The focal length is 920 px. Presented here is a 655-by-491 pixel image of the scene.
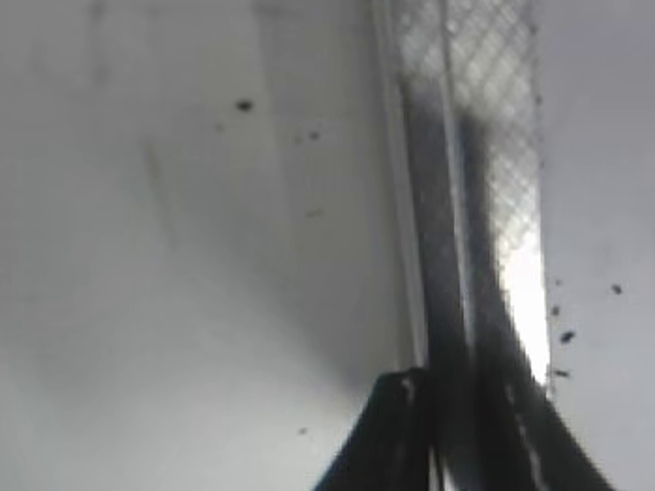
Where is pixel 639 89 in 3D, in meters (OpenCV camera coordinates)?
(0.041, -0.021, 0.118)

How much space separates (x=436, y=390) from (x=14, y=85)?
65mm

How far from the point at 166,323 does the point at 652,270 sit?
0.07m

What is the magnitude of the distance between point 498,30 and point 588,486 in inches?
2.16

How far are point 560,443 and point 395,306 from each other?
35 mm

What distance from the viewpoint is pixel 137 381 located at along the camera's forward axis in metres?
0.14

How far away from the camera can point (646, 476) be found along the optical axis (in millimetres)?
140

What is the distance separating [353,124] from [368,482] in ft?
0.16

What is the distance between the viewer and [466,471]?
0.414 ft

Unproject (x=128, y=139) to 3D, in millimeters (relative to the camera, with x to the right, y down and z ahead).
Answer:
(-25, -14, 120)

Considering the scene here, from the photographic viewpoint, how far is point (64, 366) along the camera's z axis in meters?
0.13

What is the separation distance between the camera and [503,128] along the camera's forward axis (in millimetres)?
114

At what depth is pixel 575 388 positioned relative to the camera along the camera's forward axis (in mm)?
133

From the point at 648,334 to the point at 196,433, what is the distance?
2.64 inches

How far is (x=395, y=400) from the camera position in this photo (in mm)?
112

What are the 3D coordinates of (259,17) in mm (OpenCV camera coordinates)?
(-8, -29, 116)

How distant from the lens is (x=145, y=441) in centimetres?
13.9

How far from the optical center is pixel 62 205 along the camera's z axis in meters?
0.12
